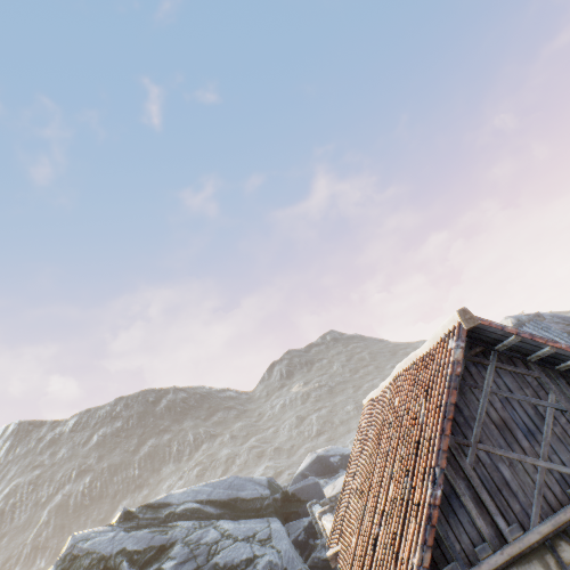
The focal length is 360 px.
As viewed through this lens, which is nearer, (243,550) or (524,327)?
(524,327)

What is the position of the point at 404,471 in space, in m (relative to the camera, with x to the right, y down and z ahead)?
(1.93, 3.02, 5.93)

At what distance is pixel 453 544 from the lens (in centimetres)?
491

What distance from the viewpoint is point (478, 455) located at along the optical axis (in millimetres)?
5443

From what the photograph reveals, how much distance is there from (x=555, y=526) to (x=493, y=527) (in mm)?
836

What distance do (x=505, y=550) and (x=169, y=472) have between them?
283 feet

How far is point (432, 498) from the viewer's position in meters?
4.61

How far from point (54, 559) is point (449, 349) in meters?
85.0

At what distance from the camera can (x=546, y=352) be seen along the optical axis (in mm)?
5656

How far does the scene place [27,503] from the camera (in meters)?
75.3

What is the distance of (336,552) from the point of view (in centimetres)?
870

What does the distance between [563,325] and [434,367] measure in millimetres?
21129

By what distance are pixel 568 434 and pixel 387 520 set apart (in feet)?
10.2

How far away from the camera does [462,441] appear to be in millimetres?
5499

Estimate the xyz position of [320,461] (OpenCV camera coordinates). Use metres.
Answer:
(3.06, 15.03, 31.23)

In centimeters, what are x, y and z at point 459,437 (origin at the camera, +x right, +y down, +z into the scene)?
(265, 231, 556)

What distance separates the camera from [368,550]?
6404mm

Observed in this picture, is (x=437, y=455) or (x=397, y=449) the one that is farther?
(x=397, y=449)

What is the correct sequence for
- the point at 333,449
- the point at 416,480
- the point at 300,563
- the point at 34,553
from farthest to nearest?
the point at 34,553
the point at 333,449
the point at 300,563
the point at 416,480

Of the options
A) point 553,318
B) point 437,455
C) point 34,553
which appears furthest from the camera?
point 34,553

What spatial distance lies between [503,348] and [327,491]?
2484cm

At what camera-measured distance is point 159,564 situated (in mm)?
17196

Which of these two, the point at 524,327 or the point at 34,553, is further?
the point at 34,553
